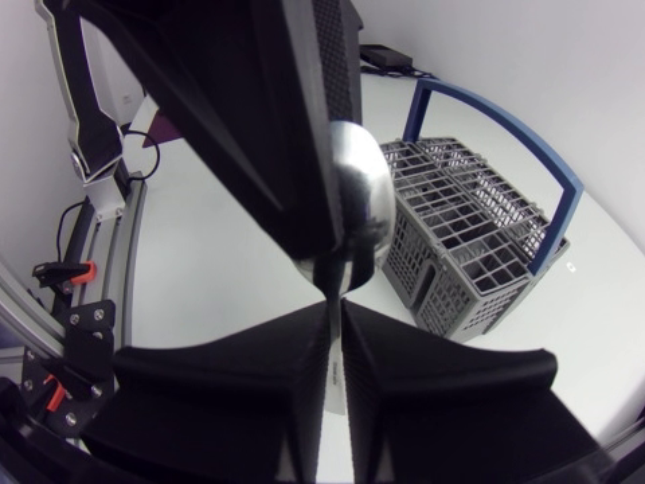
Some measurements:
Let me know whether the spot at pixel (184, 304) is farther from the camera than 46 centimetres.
No
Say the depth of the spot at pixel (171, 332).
Maybe 31.0 centimetres.
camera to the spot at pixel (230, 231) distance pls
The camera is 41.8 centimetres from the spot at pixel (230, 231).
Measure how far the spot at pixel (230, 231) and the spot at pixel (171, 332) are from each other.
Roughly 16.6 centimetres in a straight line.
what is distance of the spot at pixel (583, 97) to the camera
Roughly 43.0 centimetres.
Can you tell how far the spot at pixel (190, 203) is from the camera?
Somewhere near 46.2 centimetres.
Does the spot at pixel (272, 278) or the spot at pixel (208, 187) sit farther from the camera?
It's the spot at pixel (208, 187).
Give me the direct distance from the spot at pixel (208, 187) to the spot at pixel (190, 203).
Roughly 4.7 centimetres.
